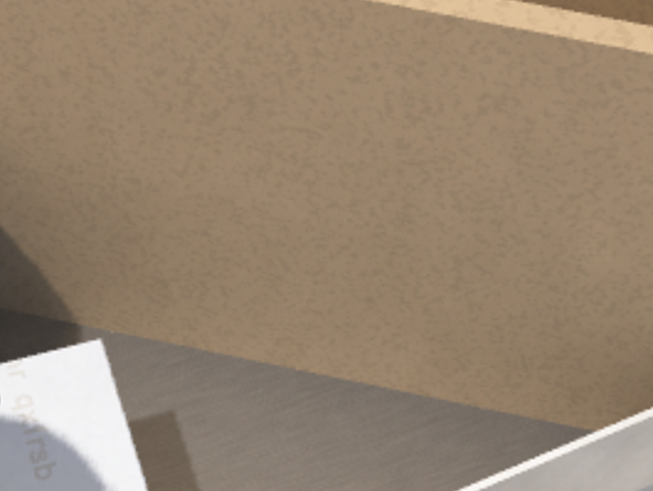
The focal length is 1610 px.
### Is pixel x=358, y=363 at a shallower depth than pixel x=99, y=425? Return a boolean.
false

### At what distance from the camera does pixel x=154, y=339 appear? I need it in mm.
~671 mm

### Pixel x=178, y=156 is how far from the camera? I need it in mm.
~569 mm

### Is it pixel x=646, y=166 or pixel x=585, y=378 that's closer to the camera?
pixel x=646, y=166

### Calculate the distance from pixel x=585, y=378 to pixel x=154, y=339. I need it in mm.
~178 mm

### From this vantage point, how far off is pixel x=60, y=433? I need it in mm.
~565 mm

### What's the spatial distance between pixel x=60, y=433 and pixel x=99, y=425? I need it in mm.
~14 mm

